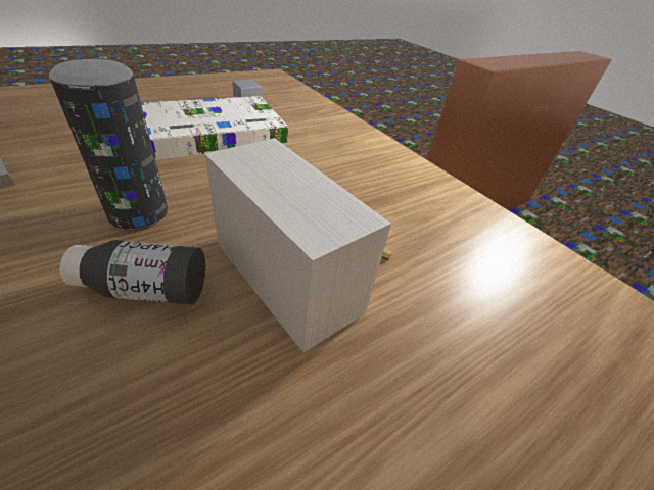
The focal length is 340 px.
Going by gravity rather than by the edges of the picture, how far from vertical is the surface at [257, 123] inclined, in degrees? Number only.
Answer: 90
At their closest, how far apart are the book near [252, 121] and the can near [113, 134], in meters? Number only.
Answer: 0.088
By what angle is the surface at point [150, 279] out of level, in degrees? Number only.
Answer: 55
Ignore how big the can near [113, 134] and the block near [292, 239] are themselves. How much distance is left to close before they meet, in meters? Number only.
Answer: 0.064
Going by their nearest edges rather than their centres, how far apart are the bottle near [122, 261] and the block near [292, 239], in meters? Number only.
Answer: 0.023
